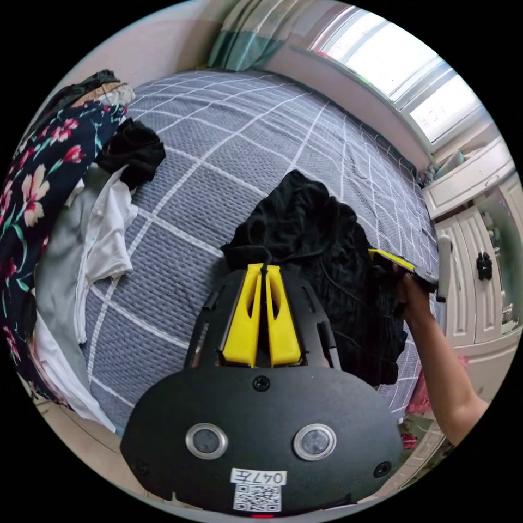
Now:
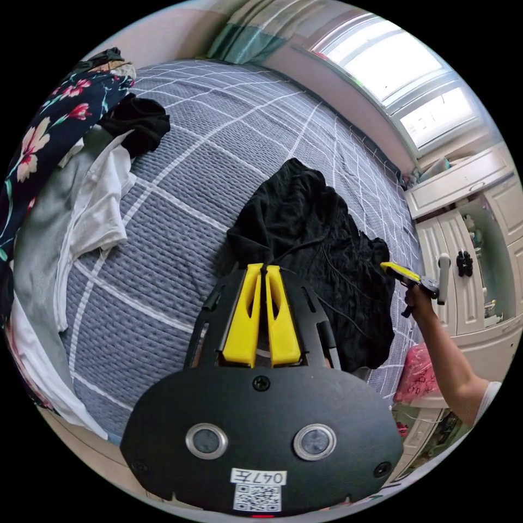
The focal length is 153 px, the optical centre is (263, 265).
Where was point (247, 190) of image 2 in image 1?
[243, 211]
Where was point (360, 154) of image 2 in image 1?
[373, 154]
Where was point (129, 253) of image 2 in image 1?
[136, 280]
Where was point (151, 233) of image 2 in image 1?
[153, 261]
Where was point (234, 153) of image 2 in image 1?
[231, 172]
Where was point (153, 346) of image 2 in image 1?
[157, 359]
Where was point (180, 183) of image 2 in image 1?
[178, 211]
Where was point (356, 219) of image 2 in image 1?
[366, 227]
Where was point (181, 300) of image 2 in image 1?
[180, 322]
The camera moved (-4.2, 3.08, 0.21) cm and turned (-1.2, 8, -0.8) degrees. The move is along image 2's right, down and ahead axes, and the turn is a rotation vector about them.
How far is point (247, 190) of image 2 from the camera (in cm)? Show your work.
In image 1: (243, 211)
Lens distortion: too large to triangulate
Depth by eye ≈ 25.7 cm
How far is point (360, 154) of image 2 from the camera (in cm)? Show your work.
In image 1: (373, 154)
Lens distortion: too large to triangulate
Depth by eye ≈ 74.9 cm
